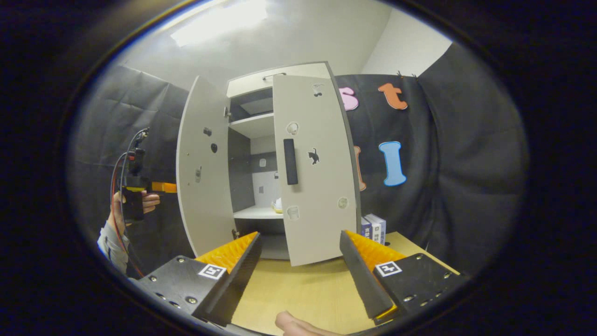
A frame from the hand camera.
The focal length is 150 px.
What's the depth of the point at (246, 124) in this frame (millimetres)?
640 mm

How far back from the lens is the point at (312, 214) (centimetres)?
44.1 cm

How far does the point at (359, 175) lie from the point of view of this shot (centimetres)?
86.9 cm

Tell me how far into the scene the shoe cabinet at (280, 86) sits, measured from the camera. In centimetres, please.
44.2 cm

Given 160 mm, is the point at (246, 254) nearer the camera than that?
yes

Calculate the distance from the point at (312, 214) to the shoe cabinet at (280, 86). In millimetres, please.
501 mm

